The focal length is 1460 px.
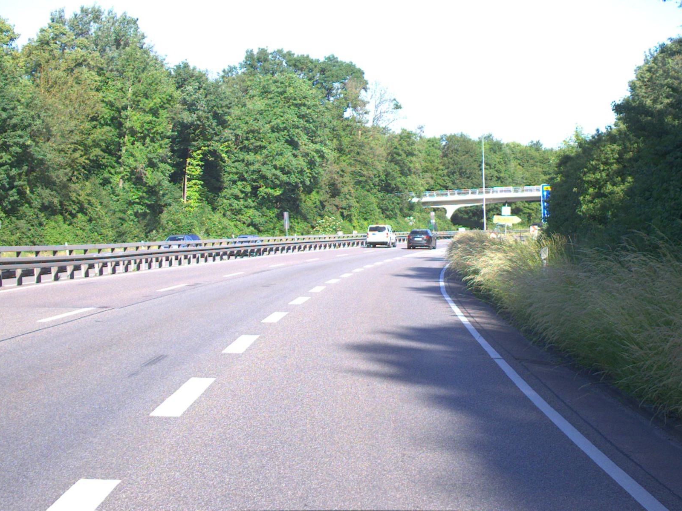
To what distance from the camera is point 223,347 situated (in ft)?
61.7

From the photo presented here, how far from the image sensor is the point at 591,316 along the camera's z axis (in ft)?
44.0

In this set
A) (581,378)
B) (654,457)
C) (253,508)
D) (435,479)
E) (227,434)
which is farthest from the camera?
(581,378)

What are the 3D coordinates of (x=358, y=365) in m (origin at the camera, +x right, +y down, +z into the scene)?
(0.20, 1.26, 16.76)

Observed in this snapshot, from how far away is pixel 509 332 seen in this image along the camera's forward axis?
22170mm

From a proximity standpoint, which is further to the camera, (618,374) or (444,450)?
(618,374)

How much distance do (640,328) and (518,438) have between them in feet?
5.24

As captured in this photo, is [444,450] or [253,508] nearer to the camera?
[253,508]

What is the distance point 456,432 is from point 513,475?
6.29 feet

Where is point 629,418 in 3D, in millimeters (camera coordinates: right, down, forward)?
(2474, 1386, 12508)

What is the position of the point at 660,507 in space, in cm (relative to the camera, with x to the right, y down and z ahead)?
(182, 143, 830)

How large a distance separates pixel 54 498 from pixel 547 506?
280 cm

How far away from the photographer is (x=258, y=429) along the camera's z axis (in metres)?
11.4

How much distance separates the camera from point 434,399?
44.1 feet

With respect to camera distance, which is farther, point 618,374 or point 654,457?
point 618,374

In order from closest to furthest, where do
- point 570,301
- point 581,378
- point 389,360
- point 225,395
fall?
point 225,395 < point 570,301 < point 581,378 < point 389,360

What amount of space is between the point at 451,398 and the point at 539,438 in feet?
8.49

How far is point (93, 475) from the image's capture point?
29.9 ft

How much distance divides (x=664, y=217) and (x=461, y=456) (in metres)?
24.6

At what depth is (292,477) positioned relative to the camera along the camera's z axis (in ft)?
30.3

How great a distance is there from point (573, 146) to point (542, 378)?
53483mm

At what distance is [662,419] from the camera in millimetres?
11882

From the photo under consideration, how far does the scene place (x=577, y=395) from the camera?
13.9 m
